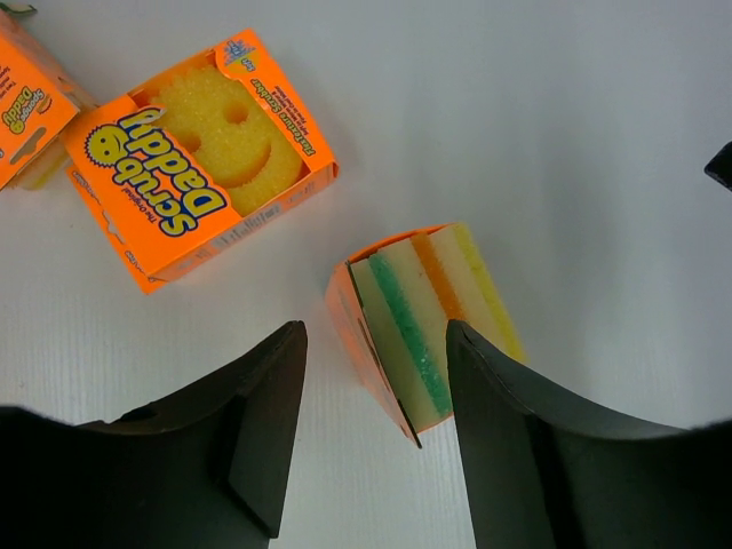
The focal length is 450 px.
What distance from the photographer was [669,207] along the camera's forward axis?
0.345 meters

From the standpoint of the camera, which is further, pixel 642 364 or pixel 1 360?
pixel 642 364

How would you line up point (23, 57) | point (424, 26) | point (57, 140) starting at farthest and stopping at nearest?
point (424, 26) → point (57, 140) → point (23, 57)

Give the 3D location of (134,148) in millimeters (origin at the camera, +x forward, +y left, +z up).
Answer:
(262, 141, 75)

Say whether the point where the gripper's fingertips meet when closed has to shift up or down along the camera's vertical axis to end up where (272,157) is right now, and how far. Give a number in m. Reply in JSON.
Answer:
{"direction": "up", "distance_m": 0.092}

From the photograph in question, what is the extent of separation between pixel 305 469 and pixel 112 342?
0.494 ft

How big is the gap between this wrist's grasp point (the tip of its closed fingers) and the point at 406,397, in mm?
33

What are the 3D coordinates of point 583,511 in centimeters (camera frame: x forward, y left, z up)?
(5.7, -2.7, -3.0)

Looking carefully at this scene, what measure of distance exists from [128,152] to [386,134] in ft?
0.555

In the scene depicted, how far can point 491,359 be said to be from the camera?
10.5cm

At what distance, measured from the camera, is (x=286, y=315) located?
302 millimetres

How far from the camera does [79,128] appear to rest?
0.260m

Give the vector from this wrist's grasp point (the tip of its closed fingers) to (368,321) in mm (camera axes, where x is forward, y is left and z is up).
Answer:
(17, 2, 2)

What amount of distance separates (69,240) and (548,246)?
33.2cm

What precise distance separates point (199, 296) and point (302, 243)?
7.7 centimetres

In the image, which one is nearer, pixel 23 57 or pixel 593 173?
pixel 23 57

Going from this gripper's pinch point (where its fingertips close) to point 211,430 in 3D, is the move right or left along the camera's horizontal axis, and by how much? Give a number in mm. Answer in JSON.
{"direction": "left", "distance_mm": 25}

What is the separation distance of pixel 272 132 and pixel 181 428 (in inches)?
9.57

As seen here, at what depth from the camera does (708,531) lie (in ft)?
0.119

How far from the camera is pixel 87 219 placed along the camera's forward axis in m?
0.295

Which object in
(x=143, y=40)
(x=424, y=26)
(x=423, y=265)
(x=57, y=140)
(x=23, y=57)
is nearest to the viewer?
(x=423, y=265)

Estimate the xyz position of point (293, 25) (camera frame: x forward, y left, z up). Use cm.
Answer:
(32.7, 5.8, 18.4)

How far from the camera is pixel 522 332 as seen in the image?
32.0cm

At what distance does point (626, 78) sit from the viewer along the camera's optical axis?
13.95 inches

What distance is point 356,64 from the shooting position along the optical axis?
329 millimetres

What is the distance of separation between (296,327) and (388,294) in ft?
0.160
